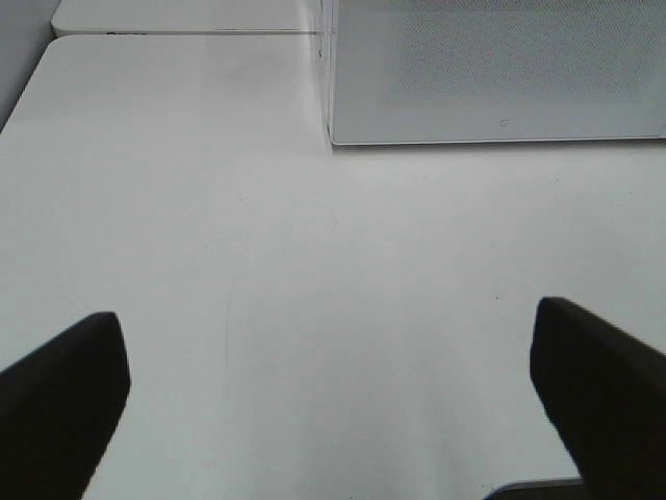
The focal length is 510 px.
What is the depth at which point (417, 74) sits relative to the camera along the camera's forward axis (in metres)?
0.47

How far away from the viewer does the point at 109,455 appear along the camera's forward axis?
0.34 m

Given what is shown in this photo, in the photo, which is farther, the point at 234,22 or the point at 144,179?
the point at 234,22

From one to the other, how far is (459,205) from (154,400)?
318mm

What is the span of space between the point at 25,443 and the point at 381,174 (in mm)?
462

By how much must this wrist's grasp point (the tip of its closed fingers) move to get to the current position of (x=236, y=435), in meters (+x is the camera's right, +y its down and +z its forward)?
(-0.064, 0.111, 0.232)

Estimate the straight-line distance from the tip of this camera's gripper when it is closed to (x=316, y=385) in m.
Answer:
0.27

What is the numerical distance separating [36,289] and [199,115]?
9.97 inches

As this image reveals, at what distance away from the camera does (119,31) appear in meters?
0.69

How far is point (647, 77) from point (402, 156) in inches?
9.65

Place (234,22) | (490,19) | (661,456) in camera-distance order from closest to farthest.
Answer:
(661,456)
(490,19)
(234,22)

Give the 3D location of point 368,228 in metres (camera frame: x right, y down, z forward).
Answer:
(0.035, 0.001, 0.478)

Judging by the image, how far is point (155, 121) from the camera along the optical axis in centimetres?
57.1

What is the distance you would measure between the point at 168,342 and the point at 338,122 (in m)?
0.26

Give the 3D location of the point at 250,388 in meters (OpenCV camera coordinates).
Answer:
(-0.059, 0.117, 0.375)

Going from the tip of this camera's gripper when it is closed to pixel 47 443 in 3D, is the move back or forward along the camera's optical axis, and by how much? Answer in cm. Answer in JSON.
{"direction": "back", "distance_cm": 3.0}

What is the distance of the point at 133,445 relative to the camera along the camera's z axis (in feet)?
1.14

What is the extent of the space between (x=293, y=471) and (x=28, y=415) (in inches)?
11.30

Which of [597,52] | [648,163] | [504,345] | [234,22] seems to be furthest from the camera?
[234,22]

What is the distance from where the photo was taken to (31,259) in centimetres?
44.4

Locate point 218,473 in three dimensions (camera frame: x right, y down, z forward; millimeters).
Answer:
(-74, 160, 337)

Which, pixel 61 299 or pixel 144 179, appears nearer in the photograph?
pixel 61 299

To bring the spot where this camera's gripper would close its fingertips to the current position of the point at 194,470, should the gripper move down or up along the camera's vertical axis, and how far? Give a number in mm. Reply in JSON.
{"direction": "down", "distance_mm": 127}

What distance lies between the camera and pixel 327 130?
555 millimetres

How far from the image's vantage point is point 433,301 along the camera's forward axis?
1.406 ft

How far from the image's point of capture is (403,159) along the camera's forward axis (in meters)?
0.54
